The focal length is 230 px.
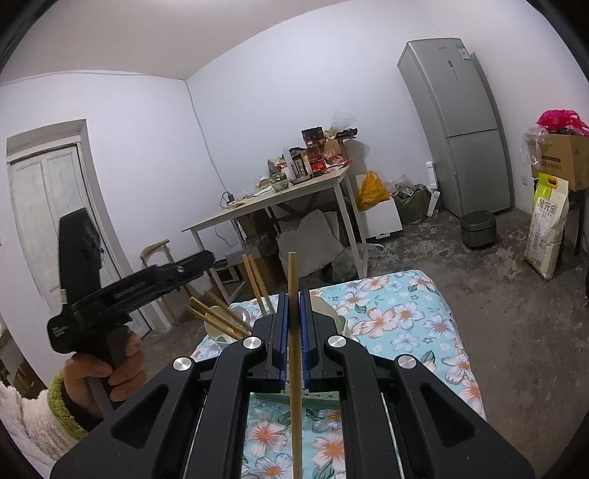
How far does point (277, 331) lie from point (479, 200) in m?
2.14

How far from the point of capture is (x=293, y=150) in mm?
2277

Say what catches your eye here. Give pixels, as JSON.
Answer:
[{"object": "rice bag", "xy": [546, 228]}, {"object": "long wooden chopstick", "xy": [293, 280]}]

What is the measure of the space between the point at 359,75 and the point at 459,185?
1.50 metres

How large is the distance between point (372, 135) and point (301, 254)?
145.6 centimetres

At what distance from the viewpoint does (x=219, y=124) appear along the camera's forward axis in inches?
99.54

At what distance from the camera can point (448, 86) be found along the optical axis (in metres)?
1.15

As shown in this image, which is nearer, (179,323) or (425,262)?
(425,262)

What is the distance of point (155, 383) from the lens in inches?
2.11

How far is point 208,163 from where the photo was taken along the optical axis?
269.4 cm

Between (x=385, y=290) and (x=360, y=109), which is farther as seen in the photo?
(x=360, y=109)

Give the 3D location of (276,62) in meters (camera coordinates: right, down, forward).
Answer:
(-0.178, -2.116, 2.024)

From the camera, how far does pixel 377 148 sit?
6.889 feet

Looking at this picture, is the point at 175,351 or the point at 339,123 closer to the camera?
the point at 175,351

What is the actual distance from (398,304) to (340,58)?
2571 mm

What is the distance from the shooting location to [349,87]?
6.313 feet

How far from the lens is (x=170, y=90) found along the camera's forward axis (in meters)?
2.16

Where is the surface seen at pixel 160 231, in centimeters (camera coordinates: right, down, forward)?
(-122.5, -11.0, 186.7)
